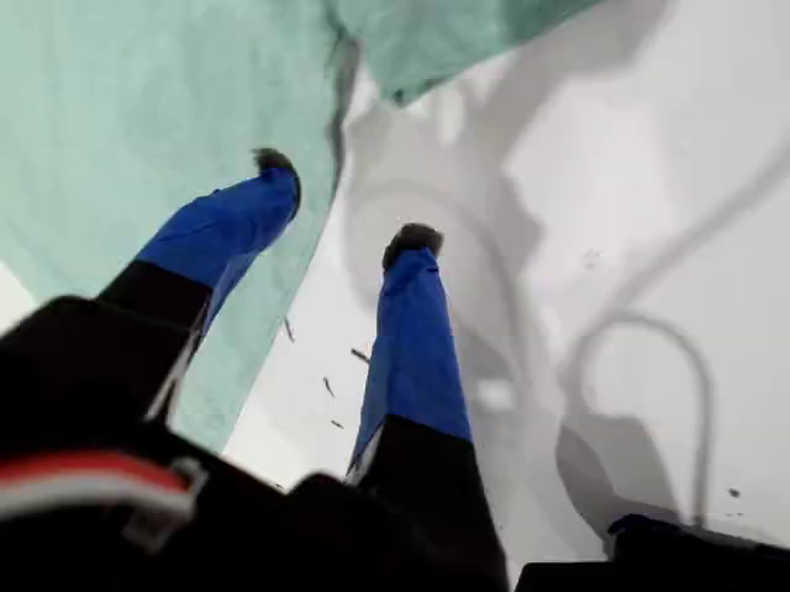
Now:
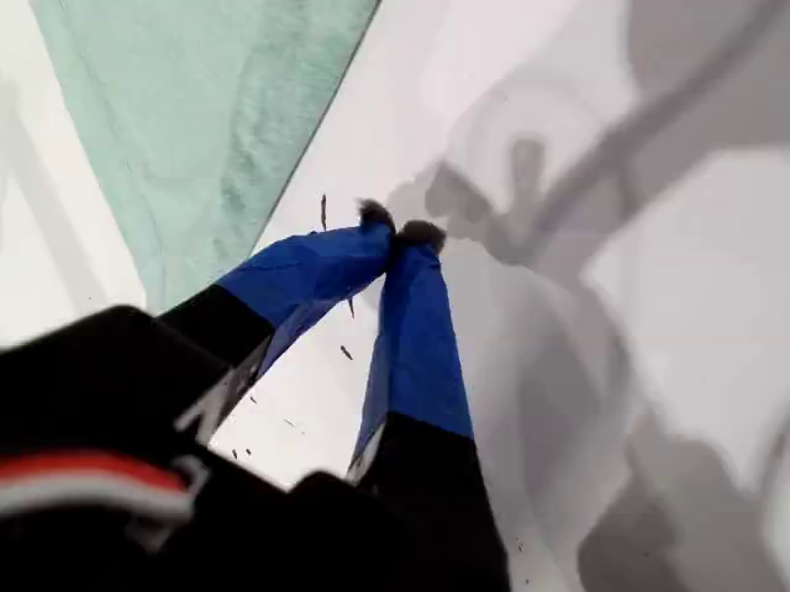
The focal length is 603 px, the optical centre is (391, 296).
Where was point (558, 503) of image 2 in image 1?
[524, 451]
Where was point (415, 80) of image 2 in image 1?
[338, 223]
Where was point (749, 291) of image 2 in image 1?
[562, 278]
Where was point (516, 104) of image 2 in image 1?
[403, 219]
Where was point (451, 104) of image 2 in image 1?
[365, 230]
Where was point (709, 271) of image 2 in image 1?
[539, 275]
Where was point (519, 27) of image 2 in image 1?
[389, 179]
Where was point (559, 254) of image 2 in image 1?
[461, 294]
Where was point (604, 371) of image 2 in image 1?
[513, 353]
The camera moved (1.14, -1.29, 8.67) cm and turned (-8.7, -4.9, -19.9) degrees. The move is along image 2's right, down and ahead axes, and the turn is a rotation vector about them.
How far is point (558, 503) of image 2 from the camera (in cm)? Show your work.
Same point in image 1: (524, 451)
Lens distortion: small
With the camera's turn undone = (524, 451) rotated by (8.7, 4.9, 19.9) degrees = (528, 404)
Shift in y = 404 - 503 = -99 px
Pixels from centre = 404 - 296 = 108 px
Depth = (focal length * move down - pixels from centre * move ahead) / shift = (603 * (-1.29) - 108 * 8.67) / (-99) = (-777.87 - 936.36) / (-99) = -1714.23 / (-99) = 17.3 cm
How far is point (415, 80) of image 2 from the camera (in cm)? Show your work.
Same point in image 1: (338, 223)
Lens distortion: small
With the camera's turn undone = (338, 223) rotated by (8.7, 4.9, 19.9) degrees = (433, 124)
Shift in y = 124 - 80 = 44 px
Pixels from centre = 124 - 296 = -172 px
Depth = (focal length * move down - pixels from centre * move ahead) / shift = (603 * (-1.29) - (-172) * 8.67) / 44 = (-777.87 - (-1491.24)) / 44 = 713.37 / 44 = 16.2 cm
